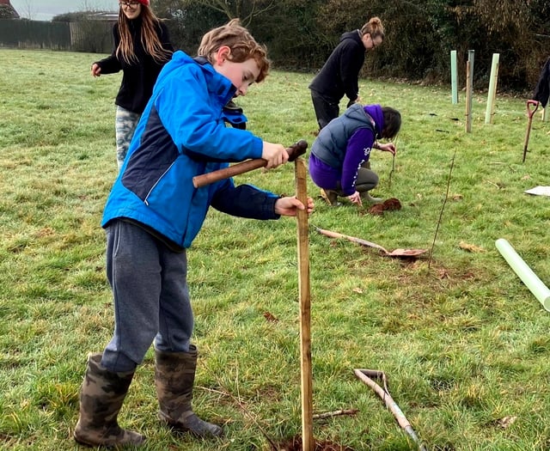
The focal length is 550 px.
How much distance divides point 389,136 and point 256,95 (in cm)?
1027

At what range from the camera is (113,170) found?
708 cm

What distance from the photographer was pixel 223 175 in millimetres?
1977

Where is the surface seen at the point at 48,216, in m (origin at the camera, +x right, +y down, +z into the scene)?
(-2.22, -0.09, 5.42)

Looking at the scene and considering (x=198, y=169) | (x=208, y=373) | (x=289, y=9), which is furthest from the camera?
(x=289, y=9)

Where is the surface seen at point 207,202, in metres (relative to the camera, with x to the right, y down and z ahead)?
(-0.27, -0.09, 2.25)

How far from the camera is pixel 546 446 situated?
2504 millimetres

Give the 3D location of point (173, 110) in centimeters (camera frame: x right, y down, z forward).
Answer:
(-36, -41, 199)

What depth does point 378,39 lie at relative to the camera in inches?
257

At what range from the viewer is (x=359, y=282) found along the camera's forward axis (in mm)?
4152

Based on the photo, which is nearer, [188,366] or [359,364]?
[188,366]

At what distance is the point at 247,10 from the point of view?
27312mm

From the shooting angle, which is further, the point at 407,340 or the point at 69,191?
the point at 69,191

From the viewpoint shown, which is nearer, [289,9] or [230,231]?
[230,231]

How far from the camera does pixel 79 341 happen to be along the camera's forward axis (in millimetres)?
3295

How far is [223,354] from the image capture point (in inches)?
124

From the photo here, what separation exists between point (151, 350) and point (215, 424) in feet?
2.54

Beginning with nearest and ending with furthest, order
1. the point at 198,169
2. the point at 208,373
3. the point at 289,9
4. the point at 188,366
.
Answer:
the point at 198,169
the point at 188,366
the point at 208,373
the point at 289,9

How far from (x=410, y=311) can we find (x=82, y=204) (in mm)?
3636

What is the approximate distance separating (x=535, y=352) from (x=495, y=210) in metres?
2.77

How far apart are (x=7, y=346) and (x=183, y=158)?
6.33ft

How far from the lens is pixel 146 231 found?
2.10m

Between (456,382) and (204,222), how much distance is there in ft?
9.65
